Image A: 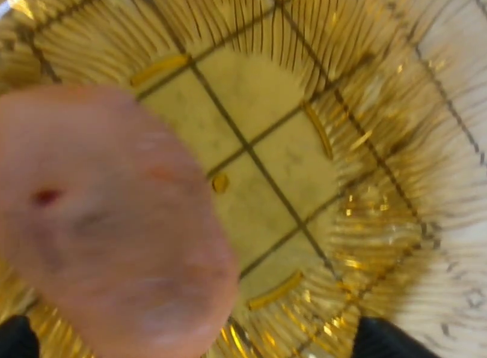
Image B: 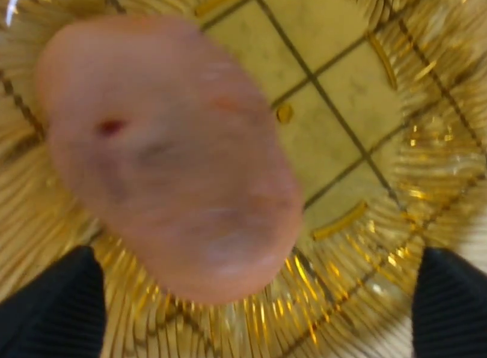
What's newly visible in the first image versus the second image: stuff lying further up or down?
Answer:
Up.
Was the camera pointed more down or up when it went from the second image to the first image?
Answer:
Up.
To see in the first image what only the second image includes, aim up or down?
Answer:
Down.
